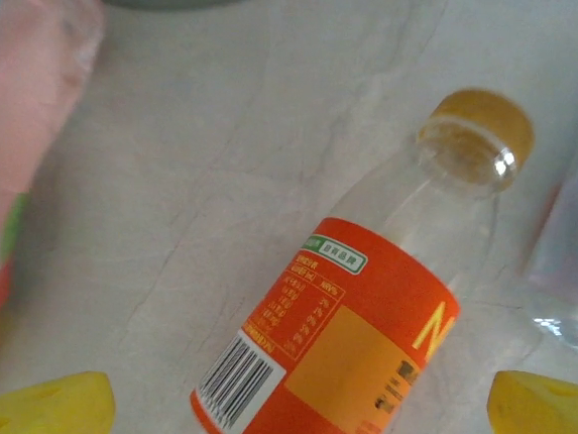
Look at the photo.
Prompt: At what distance from the camera does the orange-label bottle @ (x=364, y=343) appear in inches? Return JSON.
Response: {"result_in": 4.4}

Prompt: How far do I shift left or right to line up with the orange-label bottle @ (x=364, y=343) in inches? Return JSON. Positive means right.
Response: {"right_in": 0.7}

